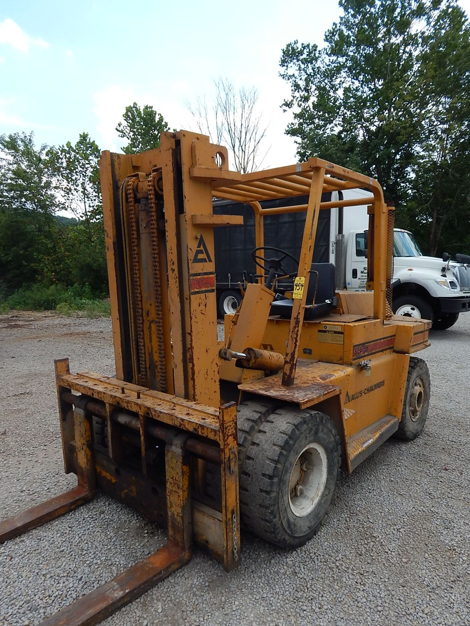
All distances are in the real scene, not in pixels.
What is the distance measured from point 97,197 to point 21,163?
11.3ft

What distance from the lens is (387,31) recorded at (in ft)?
68.9

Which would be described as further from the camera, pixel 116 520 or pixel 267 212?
pixel 267 212

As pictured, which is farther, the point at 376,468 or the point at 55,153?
the point at 55,153

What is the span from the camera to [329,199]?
428 cm

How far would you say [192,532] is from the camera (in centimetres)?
245

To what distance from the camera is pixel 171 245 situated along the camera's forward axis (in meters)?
2.54

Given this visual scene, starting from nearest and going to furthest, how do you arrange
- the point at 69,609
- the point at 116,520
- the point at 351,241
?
1. the point at 69,609
2. the point at 116,520
3. the point at 351,241

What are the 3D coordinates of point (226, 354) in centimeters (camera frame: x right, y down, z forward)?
(-6, 28, 289)

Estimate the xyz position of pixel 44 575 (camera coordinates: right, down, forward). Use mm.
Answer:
(-1070, 1478, 2349)

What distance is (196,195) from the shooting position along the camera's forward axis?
2516 millimetres

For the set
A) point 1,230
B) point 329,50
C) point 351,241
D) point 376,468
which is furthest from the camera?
point 329,50

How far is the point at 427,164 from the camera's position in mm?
19564

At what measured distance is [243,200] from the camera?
157 inches

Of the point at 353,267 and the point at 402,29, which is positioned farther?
the point at 402,29

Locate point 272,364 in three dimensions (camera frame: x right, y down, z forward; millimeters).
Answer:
(272, 372, 3094)

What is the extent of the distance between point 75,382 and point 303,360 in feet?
5.96

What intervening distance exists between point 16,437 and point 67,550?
7.51 ft

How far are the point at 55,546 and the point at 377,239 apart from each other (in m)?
3.28

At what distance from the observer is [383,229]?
3.63 m

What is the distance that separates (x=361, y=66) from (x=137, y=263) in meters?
23.3

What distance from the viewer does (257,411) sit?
270cm

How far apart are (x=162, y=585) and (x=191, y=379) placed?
112cm
